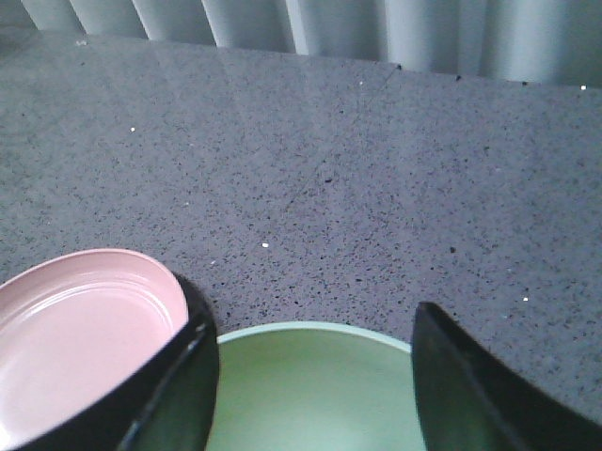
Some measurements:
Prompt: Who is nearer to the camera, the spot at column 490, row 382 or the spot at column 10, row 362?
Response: The spot at column 490, row 382.

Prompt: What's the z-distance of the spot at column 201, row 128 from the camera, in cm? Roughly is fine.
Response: 52 centimetres.

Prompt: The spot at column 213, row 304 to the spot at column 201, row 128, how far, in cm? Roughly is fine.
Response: 25 centimetres.

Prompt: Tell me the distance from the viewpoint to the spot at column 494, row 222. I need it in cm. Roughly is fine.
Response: 34 centimetres.

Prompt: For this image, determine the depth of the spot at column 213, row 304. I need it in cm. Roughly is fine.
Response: 33 centimetres.

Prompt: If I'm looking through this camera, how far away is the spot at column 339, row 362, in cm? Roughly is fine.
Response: 19 centimetres.

